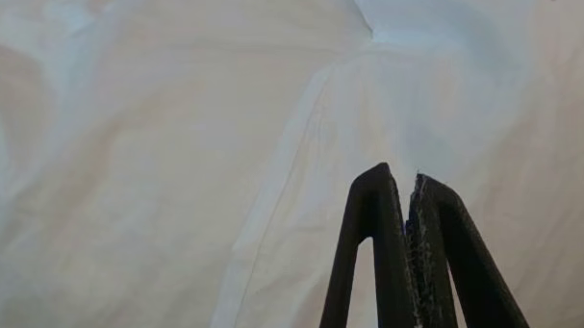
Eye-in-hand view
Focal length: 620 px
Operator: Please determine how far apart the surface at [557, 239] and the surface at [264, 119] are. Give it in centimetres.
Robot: Approximately 15.6 cm.
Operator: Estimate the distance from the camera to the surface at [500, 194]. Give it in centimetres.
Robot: Approximately 26.5 cm.
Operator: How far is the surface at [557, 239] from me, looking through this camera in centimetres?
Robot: Approximately 26.5 cm.
